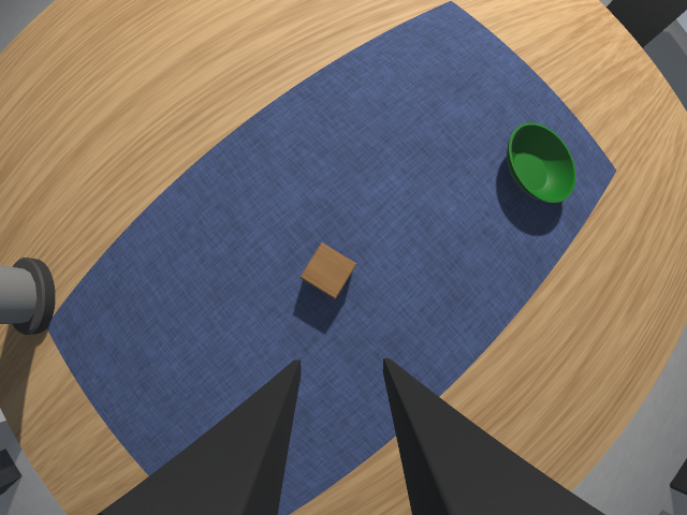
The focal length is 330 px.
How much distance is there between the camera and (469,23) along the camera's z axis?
0.338 metres

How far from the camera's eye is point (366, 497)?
0.861 feet

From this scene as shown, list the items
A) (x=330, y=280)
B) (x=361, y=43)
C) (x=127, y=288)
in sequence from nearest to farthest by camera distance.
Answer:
(x=330, y=280), (x=127, y=288), (x=361, y=43)

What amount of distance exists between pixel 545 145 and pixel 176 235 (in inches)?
15.65

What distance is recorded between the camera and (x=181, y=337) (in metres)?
0.273

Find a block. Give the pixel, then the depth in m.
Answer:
[327,270], 0.255 m

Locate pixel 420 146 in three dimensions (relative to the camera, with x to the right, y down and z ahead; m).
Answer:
(0.076, -0.110, 0.308)

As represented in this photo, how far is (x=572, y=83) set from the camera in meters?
0.338

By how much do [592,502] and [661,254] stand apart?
1.442m

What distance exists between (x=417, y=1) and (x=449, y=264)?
352mm

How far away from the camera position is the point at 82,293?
0.890 feet

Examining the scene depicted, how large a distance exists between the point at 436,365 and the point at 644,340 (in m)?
0.317

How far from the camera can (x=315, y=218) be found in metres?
0.293

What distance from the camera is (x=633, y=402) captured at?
0.286 m

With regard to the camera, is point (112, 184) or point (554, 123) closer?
point (112, 184)

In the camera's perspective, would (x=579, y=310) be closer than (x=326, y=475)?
No

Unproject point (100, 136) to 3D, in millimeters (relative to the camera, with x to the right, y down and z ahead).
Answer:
(-286, -142, 294)

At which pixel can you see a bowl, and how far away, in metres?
(541,163), 0.311 metres

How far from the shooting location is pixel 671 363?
993 mm
